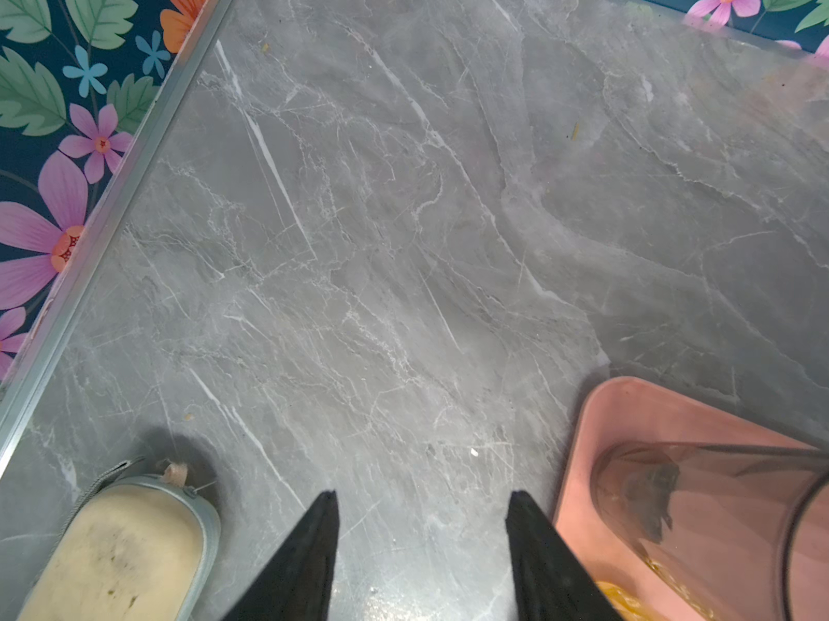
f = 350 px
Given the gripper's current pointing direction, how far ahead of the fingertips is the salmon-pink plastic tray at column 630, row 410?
About 5 inches along the axis.
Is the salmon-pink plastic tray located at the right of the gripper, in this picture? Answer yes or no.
Yes
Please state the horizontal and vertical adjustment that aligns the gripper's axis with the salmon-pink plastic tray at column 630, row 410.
It's 6 inches right and 3 inches down.
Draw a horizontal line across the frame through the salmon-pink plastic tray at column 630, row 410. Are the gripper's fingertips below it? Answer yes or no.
Yes.
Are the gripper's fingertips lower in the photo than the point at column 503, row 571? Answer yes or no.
No.
